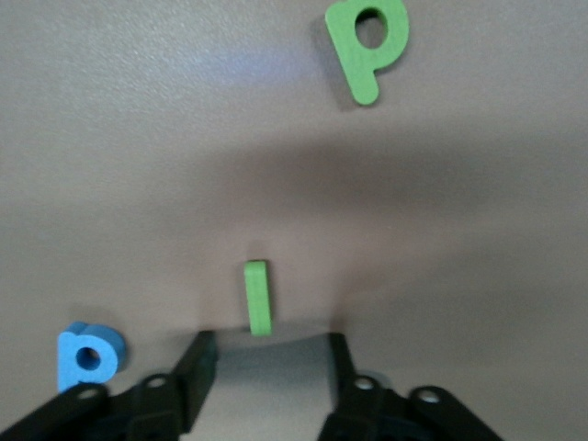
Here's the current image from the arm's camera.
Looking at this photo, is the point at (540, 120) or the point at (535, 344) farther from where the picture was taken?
point at (535, 344)
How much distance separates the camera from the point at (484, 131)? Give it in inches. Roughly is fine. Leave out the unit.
5
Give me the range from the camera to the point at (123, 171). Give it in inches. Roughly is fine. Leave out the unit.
5
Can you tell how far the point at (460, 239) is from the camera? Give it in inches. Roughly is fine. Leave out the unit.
5
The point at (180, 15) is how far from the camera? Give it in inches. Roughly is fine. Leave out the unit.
5
